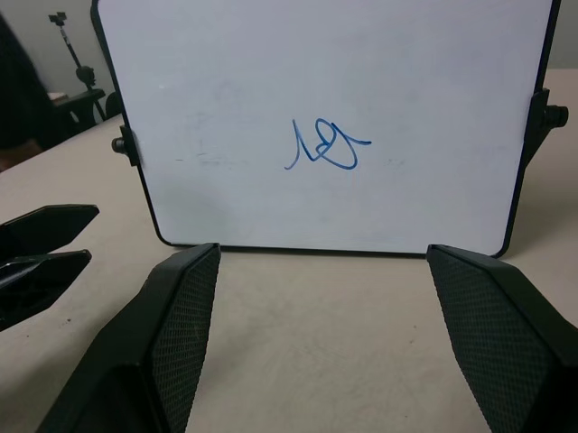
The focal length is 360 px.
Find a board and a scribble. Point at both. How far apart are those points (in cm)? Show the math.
Board: pixel (316, 73), depth: about 22.6 cm
Scribble: pixel (325, 149), depth: about 24.7 cm
Offset across the image: about 4.5 cm
Depth offset = 24.7 - 22.6 = 2.1 cm
Distance = sqrt(offset across the image^2 + depth offset^2) = sqrt(4.5^2 + 2.1^2) = 5.0 cm
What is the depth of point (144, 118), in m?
0.266
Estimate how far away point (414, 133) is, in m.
0.228
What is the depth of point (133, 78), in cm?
25.3
